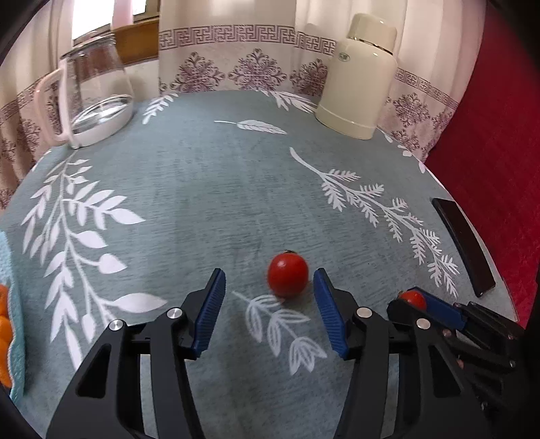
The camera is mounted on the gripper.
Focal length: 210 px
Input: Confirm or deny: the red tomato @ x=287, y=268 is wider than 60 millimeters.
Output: no
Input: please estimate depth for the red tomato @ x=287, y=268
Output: The red tomato @ x=287, y=268 sits about 12.8 centimeters away.
